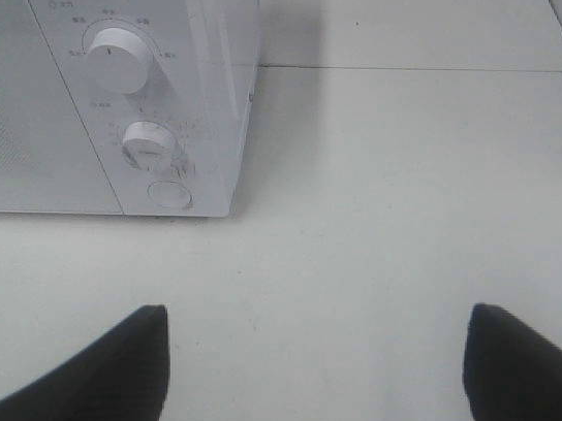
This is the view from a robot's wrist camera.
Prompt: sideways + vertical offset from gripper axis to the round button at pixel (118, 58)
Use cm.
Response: 11.5 to the left, 4.5 up

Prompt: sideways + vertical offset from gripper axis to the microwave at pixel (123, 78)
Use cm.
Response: 11.6 to the left, 3.2 up

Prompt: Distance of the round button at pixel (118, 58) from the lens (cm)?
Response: 31.0

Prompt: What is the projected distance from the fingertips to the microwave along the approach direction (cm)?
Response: 23.0

